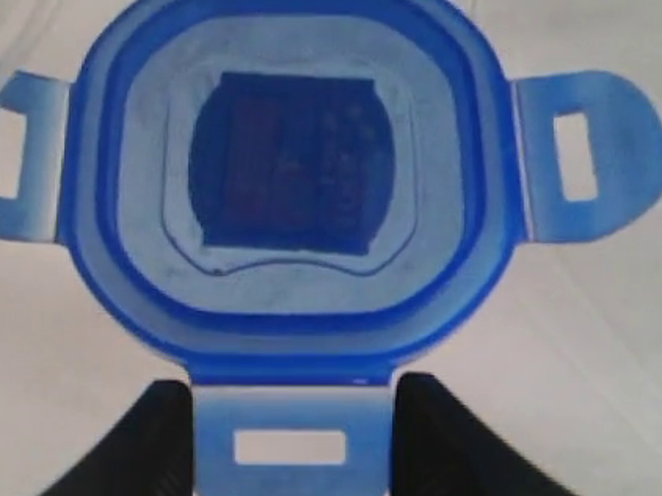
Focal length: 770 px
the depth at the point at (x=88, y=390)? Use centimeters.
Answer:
Approximately 51.4 cm.
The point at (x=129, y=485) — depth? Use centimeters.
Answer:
Approximately 8.1 cm.
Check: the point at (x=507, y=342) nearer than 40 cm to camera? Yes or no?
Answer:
No.
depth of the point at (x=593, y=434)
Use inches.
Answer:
Approximately 19.9 in.
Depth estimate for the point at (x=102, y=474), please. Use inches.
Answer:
Approximately 3.3 in.
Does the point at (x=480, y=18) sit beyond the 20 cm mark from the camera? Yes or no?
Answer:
Yes.
